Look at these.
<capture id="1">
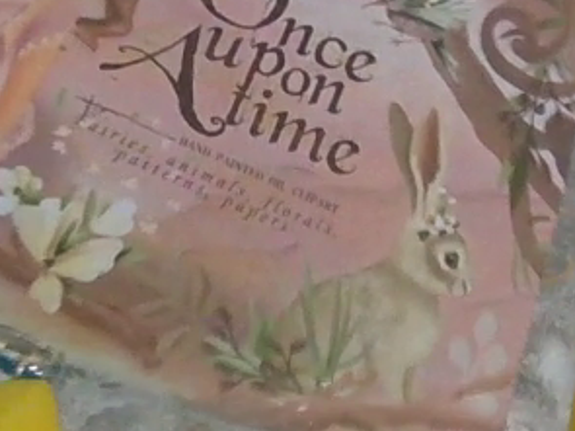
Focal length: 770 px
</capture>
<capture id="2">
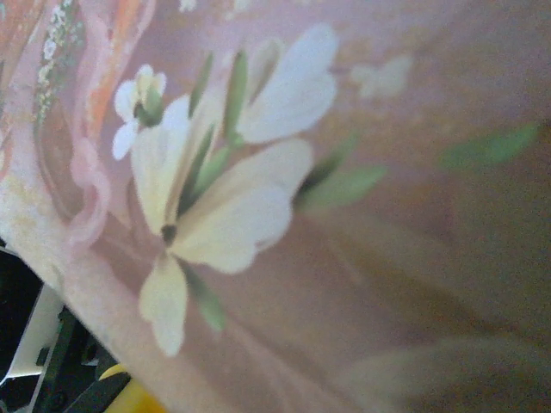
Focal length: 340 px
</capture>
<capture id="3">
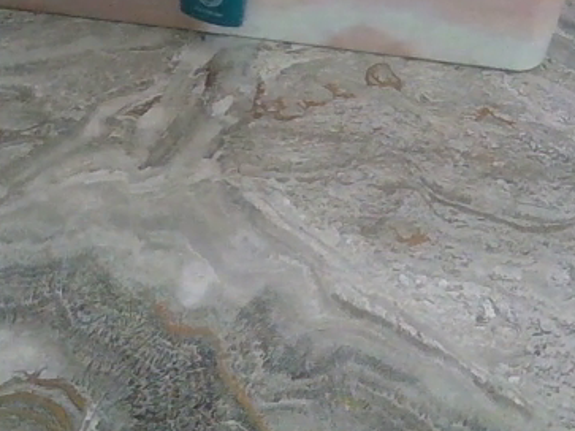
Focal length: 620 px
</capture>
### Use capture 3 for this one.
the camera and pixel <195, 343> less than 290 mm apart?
yes

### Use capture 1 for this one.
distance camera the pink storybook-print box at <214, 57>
209 mm

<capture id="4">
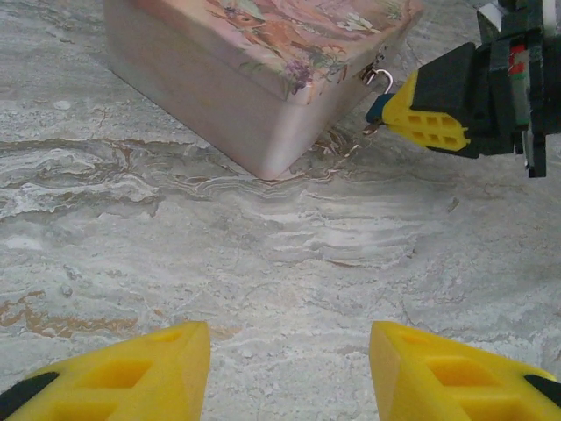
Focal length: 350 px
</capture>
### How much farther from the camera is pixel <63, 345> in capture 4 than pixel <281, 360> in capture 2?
99 mm

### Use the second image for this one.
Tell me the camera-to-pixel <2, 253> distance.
109 mm

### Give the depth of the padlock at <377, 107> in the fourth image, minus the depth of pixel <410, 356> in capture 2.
219 mm

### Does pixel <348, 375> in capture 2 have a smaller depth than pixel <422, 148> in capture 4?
yes

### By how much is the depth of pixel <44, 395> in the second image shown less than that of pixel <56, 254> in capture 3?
67 mm

